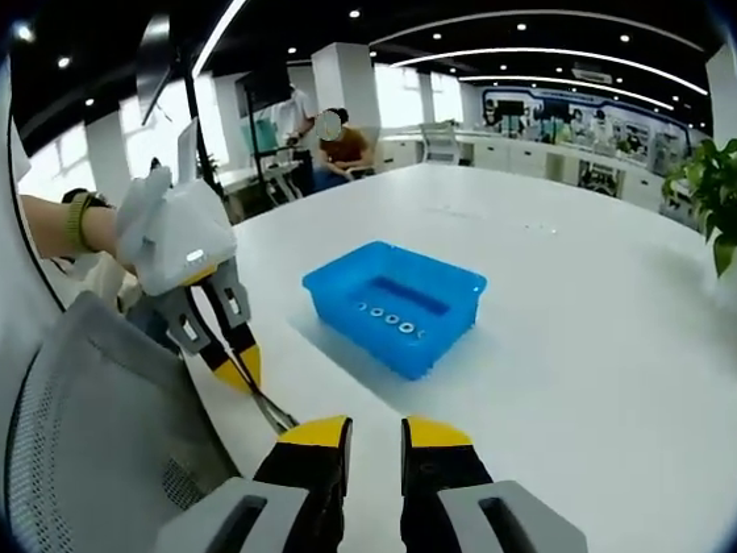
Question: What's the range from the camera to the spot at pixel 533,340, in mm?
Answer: Looks like 246 millimeters.

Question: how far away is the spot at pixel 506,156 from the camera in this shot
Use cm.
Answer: That's 226.1 centimeters.

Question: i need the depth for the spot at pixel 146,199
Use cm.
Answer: The spot at pixel 146,199 sits about 12.2 centimeters away.

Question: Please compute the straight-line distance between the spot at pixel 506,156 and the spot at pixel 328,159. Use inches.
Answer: Close to 65.8 inches.

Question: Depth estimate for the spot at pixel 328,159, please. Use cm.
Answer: Somewhere near 221.2 centimeters.

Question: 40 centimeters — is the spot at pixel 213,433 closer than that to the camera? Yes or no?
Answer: yes

